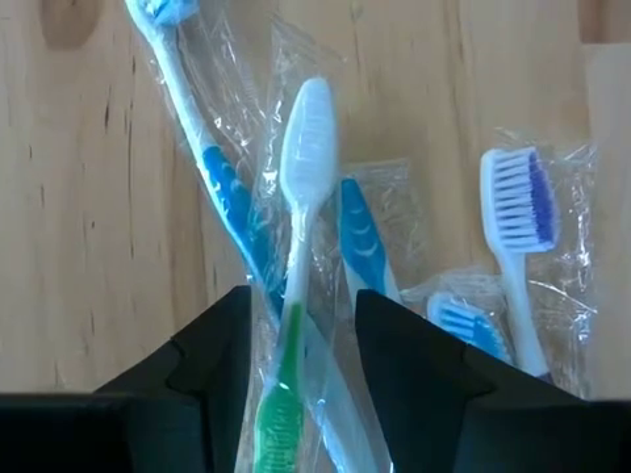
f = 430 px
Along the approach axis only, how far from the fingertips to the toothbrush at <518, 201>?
The toothbrush at <518, 201>: 1.9cm.

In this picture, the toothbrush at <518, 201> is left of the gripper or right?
Right.

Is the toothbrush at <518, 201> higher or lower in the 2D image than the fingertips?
In the 2D image, the toothbrush at <518, 201> appears higher than the fingertips.

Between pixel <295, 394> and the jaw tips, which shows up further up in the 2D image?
In the 2D image, the jaw tips appear further up.

